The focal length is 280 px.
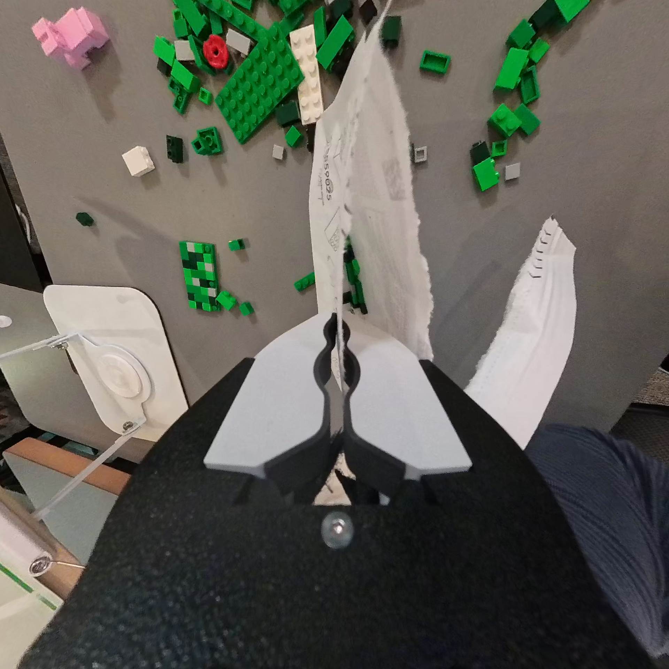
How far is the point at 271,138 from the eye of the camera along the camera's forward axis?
0.206m

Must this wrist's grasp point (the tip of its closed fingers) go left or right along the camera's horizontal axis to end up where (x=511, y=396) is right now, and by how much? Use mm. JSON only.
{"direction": "right", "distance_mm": 80}

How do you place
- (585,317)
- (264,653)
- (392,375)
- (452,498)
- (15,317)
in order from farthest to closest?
(15,317) → (585,317) → (392,375) → (452,498) → (264,653)

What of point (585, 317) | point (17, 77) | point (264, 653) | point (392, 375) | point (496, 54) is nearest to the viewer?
point (264, 653)

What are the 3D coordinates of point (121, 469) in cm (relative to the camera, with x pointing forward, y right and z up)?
(47.0, -35.6, -22.5)

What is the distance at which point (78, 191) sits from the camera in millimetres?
268

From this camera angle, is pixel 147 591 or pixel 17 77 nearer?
pixel 147 591

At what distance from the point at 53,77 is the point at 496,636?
40.3 cm

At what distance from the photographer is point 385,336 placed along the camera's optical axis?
0.353 feet

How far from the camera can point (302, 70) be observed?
18.1 cm

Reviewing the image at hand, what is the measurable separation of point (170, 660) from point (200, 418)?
0.045m

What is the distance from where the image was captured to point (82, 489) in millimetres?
431

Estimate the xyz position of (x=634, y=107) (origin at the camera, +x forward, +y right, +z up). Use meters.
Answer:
(0.153, 0.163, 0.123)

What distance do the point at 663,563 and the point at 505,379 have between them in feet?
0.533

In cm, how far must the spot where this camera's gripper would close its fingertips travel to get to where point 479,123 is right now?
15.2

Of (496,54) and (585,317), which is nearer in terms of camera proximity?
(496,54)

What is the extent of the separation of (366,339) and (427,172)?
0.489ft

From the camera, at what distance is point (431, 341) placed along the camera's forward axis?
237 millimetres

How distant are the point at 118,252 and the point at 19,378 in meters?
0.344

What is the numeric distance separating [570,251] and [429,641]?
17.5 cm

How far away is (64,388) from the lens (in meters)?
0.415

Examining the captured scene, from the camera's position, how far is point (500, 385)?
0.429 ft

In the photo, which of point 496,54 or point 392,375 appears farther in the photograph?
point 496,54

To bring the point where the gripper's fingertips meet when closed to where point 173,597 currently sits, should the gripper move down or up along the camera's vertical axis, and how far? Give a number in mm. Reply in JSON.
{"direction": "down", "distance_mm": 49}

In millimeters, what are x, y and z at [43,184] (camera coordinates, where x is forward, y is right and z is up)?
(275, -285, 147)

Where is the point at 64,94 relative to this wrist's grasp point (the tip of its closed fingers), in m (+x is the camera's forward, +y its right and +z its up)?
(0.089, -0.224, 0.189)

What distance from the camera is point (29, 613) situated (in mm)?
225
